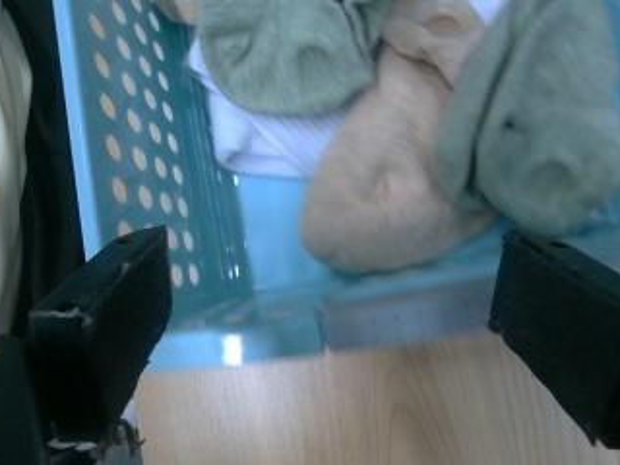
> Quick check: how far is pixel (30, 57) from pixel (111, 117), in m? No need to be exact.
0.16
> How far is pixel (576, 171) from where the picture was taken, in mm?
157
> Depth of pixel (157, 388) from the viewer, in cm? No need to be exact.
20
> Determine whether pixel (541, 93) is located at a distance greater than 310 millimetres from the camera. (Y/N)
N
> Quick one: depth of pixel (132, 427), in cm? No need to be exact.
20
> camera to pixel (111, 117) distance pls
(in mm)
142
